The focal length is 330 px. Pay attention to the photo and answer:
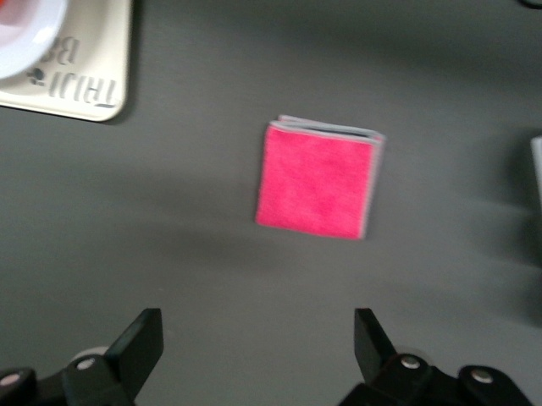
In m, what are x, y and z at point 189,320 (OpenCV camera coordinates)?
(-0.108, 0.149, 0.419)

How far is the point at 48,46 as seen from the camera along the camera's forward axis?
34.4cm

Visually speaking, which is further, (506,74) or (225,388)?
(225,388)

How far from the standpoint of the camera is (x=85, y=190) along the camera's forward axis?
0.393 metres

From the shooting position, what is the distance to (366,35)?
33.7 cm

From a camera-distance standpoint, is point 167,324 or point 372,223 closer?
point 372,223

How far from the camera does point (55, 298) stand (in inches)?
16.81

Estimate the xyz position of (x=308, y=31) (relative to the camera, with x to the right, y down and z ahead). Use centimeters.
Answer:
(3.6, -18.0, 34.0)

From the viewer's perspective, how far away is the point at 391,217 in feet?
1.228

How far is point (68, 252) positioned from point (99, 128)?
6.48 inches

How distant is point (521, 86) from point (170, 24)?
375mm

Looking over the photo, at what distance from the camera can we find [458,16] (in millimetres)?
328

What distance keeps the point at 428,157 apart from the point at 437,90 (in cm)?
7.1

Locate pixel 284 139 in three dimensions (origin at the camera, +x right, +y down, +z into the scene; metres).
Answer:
(0.011, -0.068, 0.348)

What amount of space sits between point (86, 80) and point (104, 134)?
61mm

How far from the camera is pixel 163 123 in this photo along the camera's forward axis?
37.0 centimetres

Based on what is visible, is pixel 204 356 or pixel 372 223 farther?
pixel 204 356

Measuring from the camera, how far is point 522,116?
1.128ft

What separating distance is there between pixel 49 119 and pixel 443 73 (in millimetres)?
442

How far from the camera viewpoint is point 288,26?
1.118 feet

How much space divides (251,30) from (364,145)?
16.9 centimetres
